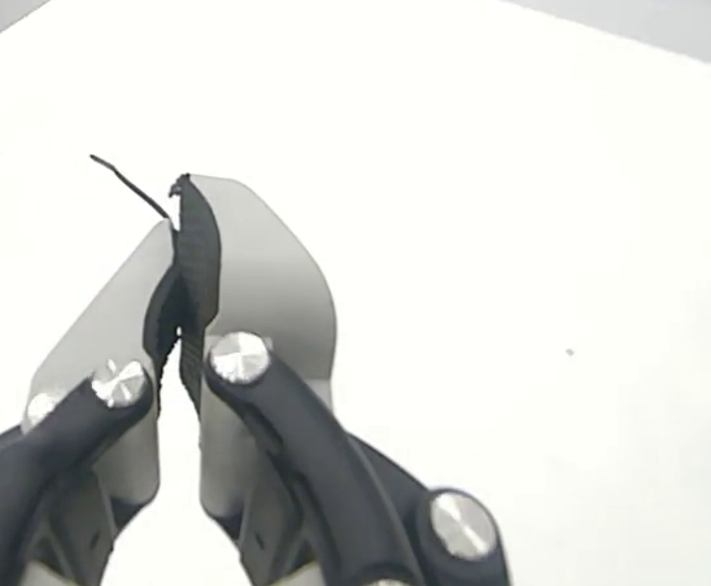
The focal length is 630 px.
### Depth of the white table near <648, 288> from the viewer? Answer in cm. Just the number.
34.7

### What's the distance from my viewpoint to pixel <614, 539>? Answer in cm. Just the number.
29.4

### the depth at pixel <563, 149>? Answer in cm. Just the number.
39.1

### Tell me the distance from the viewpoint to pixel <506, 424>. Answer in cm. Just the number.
31.5

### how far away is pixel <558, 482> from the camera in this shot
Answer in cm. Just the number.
30.4

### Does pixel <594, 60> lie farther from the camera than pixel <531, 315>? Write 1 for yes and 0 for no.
1

